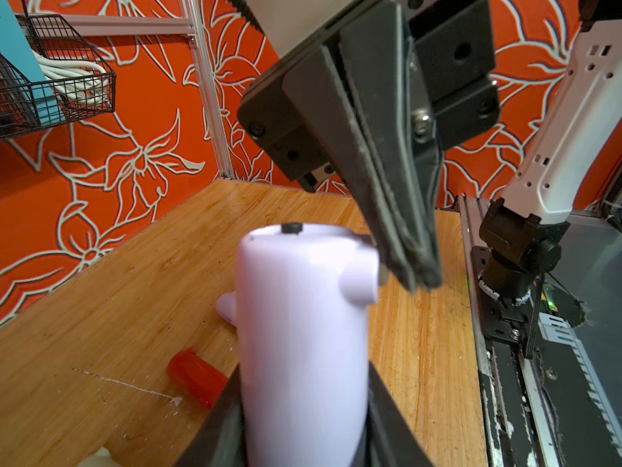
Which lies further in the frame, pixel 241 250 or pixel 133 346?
pixel 133 346

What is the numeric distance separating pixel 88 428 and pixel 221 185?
61.4cm

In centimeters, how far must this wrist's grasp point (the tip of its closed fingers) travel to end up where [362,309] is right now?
4.6

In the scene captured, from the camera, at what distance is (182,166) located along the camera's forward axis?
0.75m

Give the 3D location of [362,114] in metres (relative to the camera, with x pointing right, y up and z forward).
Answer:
(0.016, 0.035, 0.081)

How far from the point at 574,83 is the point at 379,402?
1.227 ft

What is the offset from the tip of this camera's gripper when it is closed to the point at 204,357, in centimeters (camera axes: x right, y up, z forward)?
(-15.0, -11.7, 27.7)

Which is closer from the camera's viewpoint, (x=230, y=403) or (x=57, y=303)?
(x=230, y=403)

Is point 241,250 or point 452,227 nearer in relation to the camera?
point 241,250

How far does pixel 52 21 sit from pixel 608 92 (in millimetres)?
765

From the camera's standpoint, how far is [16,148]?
417 millimetres

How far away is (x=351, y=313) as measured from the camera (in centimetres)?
6.3

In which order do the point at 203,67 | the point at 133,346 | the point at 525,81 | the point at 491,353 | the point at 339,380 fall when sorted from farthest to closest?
the point at 203,67 > the point at 525,81 > the point at 133,346 > the point at 491,353 > the point at 339,380

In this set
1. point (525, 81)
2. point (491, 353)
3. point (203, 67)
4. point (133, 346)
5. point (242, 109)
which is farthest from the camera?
point (203, 67)

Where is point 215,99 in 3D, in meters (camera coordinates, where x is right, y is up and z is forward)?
(-0.294, 0.385, 0.784)

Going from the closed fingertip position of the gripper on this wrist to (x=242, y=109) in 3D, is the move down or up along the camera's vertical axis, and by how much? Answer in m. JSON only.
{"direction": "up", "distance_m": 0.100}

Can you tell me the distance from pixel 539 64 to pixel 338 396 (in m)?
0.72

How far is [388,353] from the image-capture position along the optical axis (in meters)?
0.36

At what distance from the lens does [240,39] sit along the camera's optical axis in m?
0.67

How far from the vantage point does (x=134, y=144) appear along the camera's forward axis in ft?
1.98

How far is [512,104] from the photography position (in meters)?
0.56

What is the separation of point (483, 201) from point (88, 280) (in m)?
0.90

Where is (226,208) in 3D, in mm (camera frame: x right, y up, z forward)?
(-231, 67, 708)

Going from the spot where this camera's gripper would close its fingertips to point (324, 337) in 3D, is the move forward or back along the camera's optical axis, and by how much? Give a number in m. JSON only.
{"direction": "back", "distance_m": 0.035}

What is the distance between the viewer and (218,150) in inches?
33.74

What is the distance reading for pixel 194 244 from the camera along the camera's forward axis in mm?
580

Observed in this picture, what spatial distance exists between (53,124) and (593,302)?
2.734 ft
